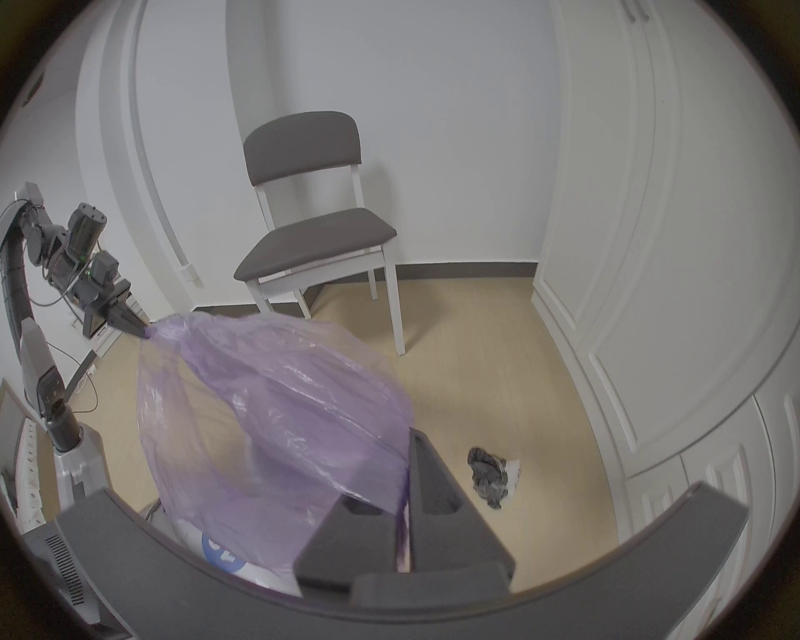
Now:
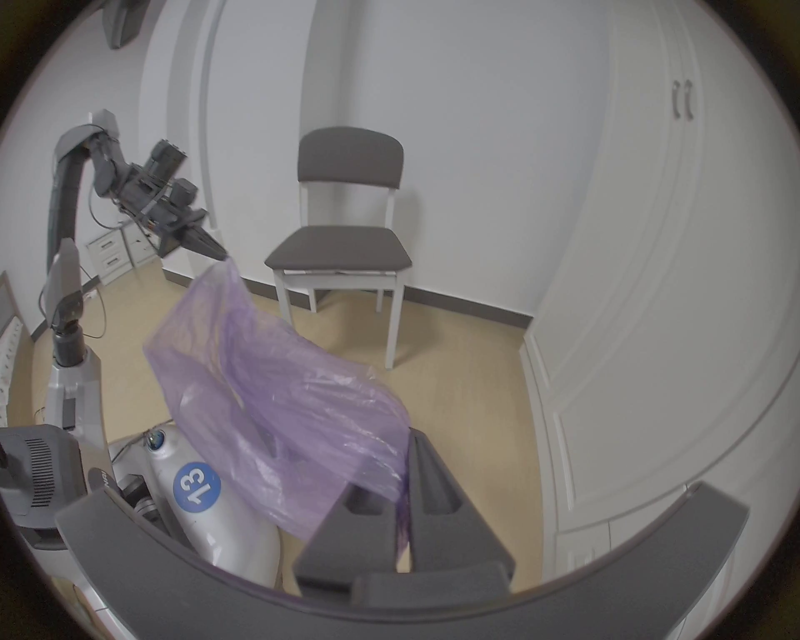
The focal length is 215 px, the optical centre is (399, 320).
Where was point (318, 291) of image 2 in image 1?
[305, 294]
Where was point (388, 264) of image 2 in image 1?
[371, 239]
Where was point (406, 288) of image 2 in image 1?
[398, 266]
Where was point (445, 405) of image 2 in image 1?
[472, 376]
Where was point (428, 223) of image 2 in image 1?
[402, 192]
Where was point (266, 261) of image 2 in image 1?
[236, 275]
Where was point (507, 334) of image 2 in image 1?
[515, 286]
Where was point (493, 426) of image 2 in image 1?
[528, 385]
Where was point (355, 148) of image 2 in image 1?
[303, 134]
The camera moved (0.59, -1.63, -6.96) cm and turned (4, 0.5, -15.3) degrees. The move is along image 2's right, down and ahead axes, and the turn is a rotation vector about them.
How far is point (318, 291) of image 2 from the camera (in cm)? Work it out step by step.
In image 1: (305, 294)
Lens distortion: small
With the camera's turn undone = (305, 294) rotated by (-4, -0.5, 15.3) degrees = (312, 285)
Shift in x = 312 − 318 = -6 px, too small to triangulate
Depth ≈ 106.4 cm
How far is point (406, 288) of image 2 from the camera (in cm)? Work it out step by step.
In image 1: (398, 266)
Lens distortion: small
With the camera's turn undone = (398, 266) rotated by (-4, -0.5, 15.3) degrees = (408, 283)
Shift in y = 283 − 288 = -5 px, too small to triangulate
Depth ≈ 117.6 cm
